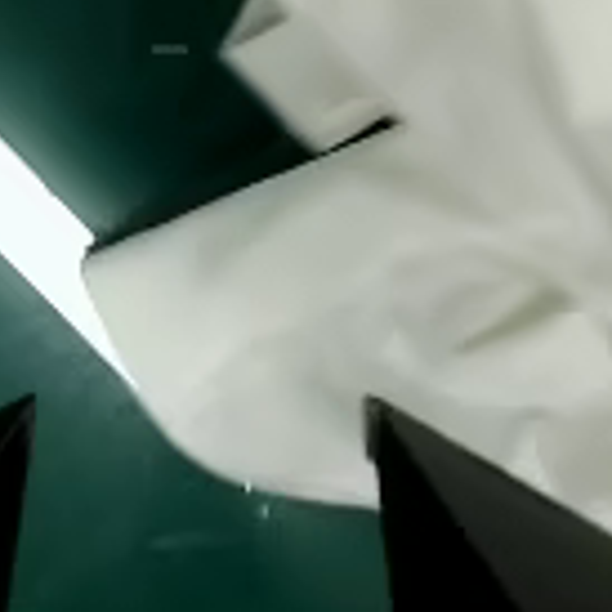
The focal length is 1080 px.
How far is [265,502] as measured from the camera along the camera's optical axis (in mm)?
354

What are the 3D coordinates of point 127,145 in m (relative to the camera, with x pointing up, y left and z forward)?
(0.046, 0.051, 0.302)

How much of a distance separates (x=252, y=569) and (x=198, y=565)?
18 millimetres

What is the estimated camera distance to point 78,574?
0.35m

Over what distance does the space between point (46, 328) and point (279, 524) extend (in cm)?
10.2

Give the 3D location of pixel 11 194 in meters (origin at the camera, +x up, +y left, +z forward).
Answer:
(0.032, 0.085, 0.304)

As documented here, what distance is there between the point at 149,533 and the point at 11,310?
90mm

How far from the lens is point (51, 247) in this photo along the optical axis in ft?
1.02

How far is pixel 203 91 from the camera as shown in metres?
0.30

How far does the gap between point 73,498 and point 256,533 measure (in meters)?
0.06

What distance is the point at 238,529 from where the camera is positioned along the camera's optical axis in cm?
35.6

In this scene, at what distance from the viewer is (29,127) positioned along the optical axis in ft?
0.98

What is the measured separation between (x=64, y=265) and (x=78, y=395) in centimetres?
4.3

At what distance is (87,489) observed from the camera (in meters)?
0.34

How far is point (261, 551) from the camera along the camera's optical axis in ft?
1.18

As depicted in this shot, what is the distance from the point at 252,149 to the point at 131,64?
4.2cm

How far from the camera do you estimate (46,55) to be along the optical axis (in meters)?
0.29

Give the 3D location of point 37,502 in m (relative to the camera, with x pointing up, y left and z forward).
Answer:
(-0.064, 0.087, 0.345)
